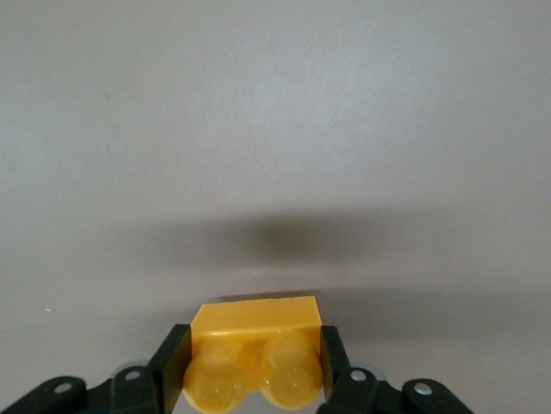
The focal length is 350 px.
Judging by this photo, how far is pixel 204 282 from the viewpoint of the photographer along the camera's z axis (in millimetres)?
213

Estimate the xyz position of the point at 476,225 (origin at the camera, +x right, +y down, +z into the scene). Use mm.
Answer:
(116, 11, 197)

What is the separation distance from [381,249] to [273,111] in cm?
10.2

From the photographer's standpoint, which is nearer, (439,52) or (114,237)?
(439,52)

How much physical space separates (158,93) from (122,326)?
14.8 cm

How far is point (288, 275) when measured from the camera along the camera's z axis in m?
0.21

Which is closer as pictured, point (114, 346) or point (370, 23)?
point (370, 23)

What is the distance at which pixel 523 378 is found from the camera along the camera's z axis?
206mm

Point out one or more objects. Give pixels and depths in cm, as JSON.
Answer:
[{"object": "block", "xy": [255, 346], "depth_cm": 15.0}]

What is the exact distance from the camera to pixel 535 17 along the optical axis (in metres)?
0.18

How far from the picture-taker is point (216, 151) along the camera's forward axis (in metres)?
0.20

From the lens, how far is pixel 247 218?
207 mm

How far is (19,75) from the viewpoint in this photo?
20.7cm

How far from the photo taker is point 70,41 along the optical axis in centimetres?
20.2

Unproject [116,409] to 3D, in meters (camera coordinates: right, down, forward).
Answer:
(-0.042, 0.053, 0.089)

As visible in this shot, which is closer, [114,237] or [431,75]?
[431,75]

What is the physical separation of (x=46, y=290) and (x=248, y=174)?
153mm

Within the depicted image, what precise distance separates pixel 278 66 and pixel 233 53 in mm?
26
